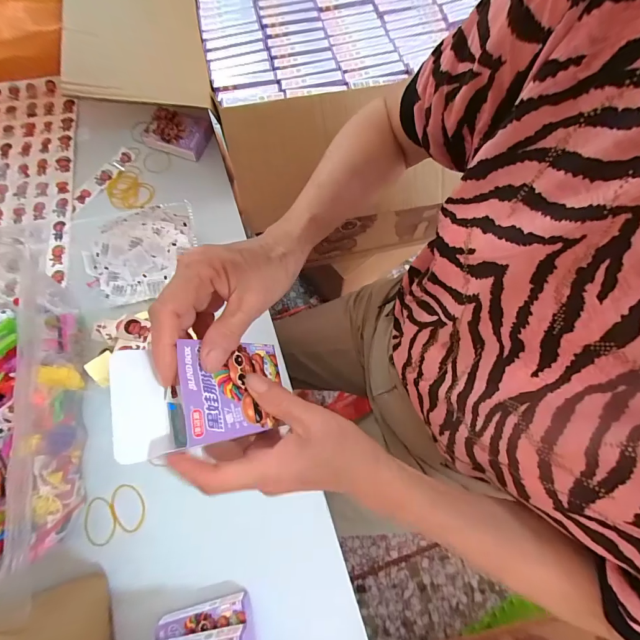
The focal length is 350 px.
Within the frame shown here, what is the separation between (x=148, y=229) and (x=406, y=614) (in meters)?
1.116

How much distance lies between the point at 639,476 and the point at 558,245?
132 mm

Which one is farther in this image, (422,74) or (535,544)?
(422,74)

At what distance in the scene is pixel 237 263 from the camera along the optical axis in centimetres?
23.2

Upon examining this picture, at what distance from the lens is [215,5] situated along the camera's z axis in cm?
58.5

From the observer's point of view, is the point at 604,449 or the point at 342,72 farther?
the point at 342,72

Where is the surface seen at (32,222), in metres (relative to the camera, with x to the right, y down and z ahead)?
(-0.424, -0.143, 0.509)

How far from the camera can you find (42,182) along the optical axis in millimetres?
528

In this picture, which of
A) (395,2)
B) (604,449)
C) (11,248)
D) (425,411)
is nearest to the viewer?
(604,449)

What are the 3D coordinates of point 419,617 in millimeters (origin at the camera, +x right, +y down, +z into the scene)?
(267, 798, 926)

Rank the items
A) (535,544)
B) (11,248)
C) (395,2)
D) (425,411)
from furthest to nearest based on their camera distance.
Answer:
1. (395,2)
2. (11,248)
3. (425,411)
4. (535,544)

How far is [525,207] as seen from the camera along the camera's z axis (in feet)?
0.748

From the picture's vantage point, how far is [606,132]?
0.179m

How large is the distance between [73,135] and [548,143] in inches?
26.51

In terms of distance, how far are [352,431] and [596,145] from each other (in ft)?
0.723

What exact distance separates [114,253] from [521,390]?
0.501 meters

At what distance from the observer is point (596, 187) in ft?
0.614

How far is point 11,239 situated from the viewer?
49.7 centimetres

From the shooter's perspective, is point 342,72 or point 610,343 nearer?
point 610,343

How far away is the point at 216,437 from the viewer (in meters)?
0.215

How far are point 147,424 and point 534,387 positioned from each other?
257mm

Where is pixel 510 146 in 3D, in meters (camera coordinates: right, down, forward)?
(0.126, -0.114, 0.228)

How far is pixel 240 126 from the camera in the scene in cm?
48.2
